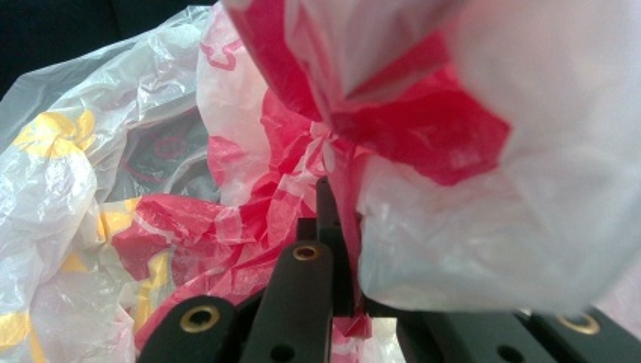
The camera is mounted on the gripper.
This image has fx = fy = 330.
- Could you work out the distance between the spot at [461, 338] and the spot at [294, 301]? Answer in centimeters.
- ~2.9 centimeters
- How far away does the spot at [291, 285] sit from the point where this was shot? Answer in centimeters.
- It's 6.6 centimeters away.
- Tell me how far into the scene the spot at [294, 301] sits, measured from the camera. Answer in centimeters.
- About 6.2 centimeters.
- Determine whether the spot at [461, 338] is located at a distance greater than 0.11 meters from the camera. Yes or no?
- no
